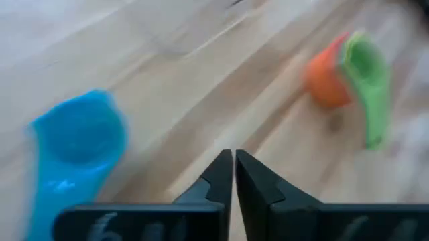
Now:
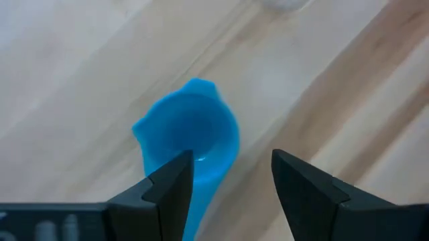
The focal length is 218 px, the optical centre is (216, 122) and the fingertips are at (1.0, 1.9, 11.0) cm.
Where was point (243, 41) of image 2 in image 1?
[143, 72]
